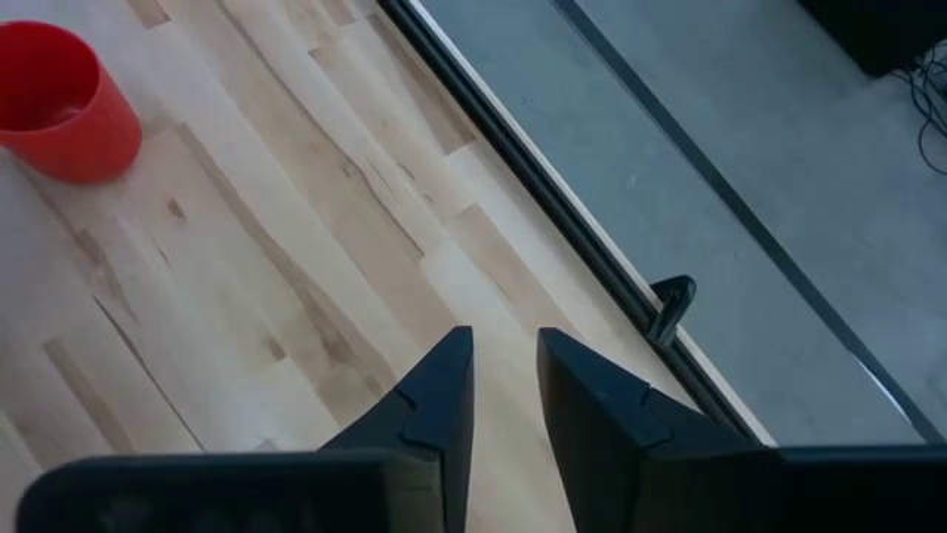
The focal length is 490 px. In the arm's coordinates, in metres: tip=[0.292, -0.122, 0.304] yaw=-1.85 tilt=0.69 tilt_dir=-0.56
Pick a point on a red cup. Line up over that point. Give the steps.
Red cup: pixel (70, 128)
Spot straight below the gripper: (399, 397)
Offset right in the picture ≈ -0.234 m
Offset up in the picture ≈ 0.165 m
Picture right, in the arm's axes = (cos(yaw), sin(yaw)) = (cos(-1.85), sin(-1.85)) = (-0.276, -0.961)
Picture up, in the arm's axes = (-sin(yaw), cos(yaw)) = (0.961, -0.276)
Move = offset right × picture right + offset up × picture up = -0.234 × (-0.276, -0.961) + 0.165 × (0.961, -0.276) = (0.223, 0.179) m
New position = tip + move = (0.292, -0.122) + (0.223, 0.179) = (0.515, 0.057) m
Length of the move = √(0.223² + 0.179²) = 0.286 m
Lined up before moving (within 0.02 m)? 0.286 ≥ 0.02, so no
